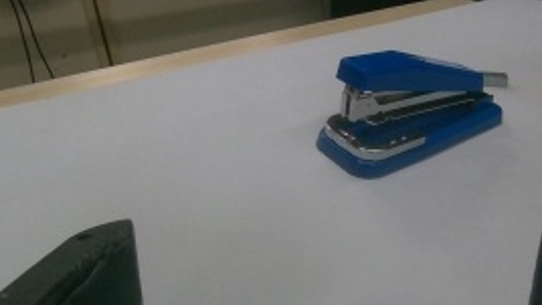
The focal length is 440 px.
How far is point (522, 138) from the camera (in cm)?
29.9
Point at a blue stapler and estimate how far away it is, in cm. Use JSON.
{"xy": [415, 106], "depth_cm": 27.9}
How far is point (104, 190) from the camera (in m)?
0.255
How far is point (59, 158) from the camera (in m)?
0.283
